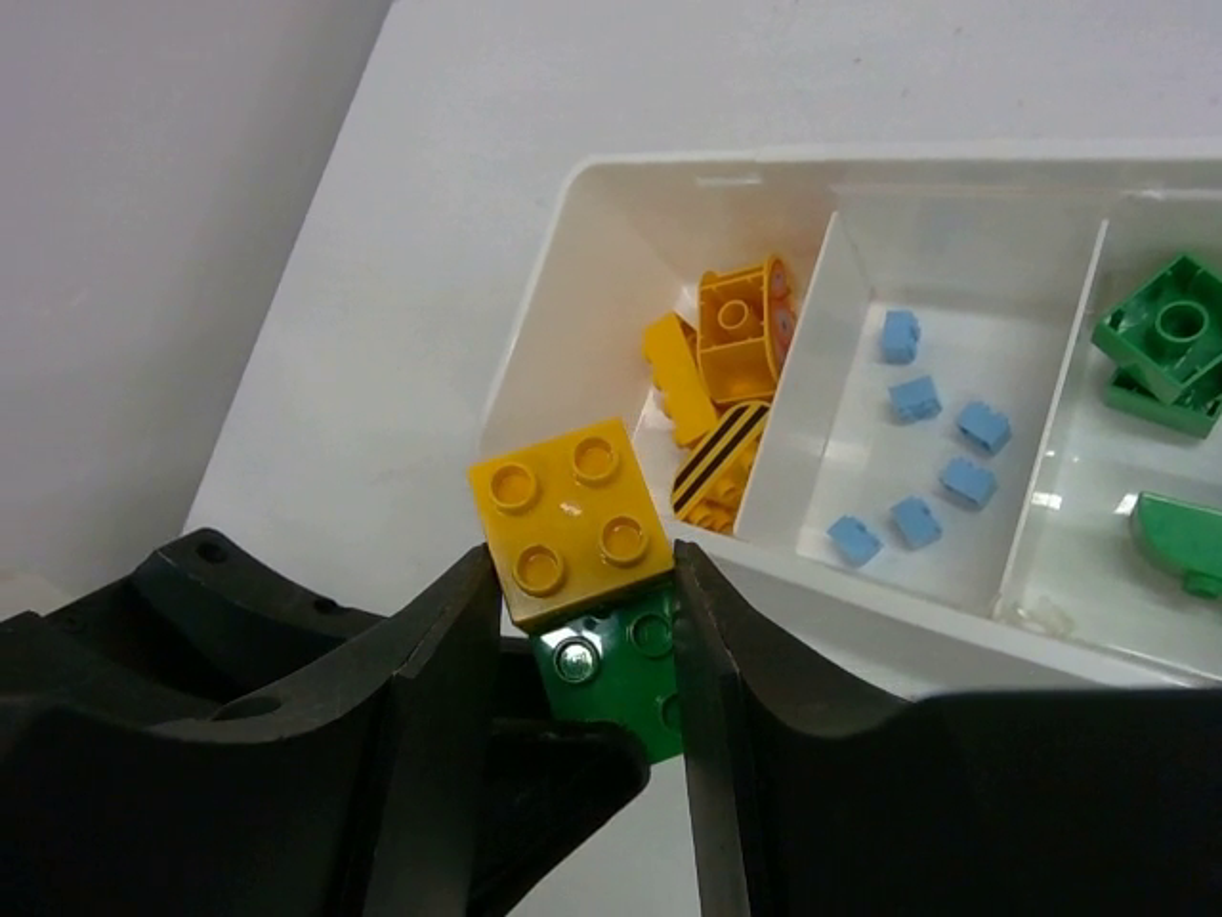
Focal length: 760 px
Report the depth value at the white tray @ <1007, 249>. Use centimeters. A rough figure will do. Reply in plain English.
Seen from the camera, the white tray @ <1007, 249> lies at a depth of 26 centimeters.
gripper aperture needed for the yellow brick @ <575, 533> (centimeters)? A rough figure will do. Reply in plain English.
The physical width of the yellow brick @ <575, 533> comes out to 3 centimeters.
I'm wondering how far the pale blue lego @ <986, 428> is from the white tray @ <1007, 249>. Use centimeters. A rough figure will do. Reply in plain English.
The estimated distance from the pale blue lego @ <986, 428> to the white tray @ <1007, 249> is 6 centimeters.
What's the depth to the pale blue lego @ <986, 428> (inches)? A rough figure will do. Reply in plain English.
Seen from the camera, the pale blue lego @ <986, 428> lies at a depth of 11 inches.
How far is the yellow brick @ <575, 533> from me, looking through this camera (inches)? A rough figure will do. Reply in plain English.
The z-distance from the camera to the yellow brick @ <575, 533> is 5 inches.
